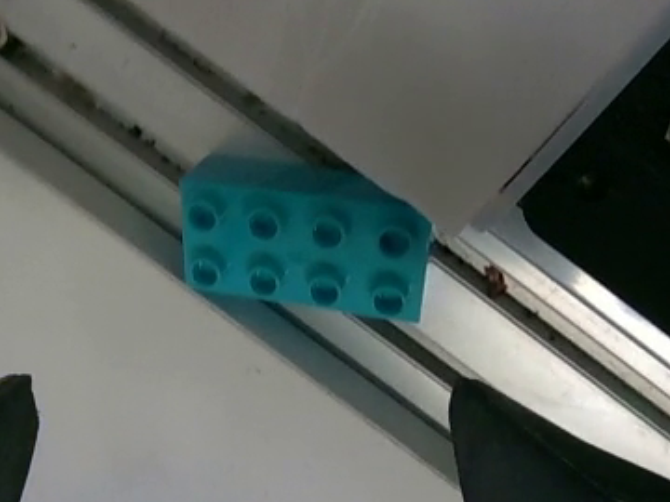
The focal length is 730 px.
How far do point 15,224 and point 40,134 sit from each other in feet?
0.089

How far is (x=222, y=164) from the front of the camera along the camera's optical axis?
0.632ft

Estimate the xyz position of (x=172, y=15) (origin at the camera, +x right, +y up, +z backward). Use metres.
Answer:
(-0.035, 0.050, -0.157)

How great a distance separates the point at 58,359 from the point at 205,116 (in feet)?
0.299

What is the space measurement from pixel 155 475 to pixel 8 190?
10.3 cm

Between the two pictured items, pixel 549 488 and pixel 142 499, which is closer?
pixel 549 488

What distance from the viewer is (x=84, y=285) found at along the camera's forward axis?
0.207 metres

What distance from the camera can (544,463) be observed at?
0.101m

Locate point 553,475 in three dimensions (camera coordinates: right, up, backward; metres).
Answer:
(0.029, -0.030, -0.097)

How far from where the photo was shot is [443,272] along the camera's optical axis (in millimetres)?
201

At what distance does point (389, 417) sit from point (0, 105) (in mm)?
145

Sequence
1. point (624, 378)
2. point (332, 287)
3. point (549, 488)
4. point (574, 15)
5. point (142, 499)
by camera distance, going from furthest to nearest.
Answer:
point (142, 499) → point (624, 378) → point (332, 287) → point (574, 15) → point (549, 488)

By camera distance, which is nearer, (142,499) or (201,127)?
(201,127)

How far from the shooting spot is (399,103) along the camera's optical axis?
15.4cm

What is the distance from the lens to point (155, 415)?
22.3 centimetres

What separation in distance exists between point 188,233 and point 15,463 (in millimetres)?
75

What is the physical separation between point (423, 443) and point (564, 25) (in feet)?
0.402

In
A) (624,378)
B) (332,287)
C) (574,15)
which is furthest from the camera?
(624,378)

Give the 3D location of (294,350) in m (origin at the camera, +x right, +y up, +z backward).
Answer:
(-0.012, -0.029, -0.208)

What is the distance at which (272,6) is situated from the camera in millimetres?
152

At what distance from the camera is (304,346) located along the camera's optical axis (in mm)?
211

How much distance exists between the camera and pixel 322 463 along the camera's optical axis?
216mm

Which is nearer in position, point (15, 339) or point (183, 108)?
point (183, 108)
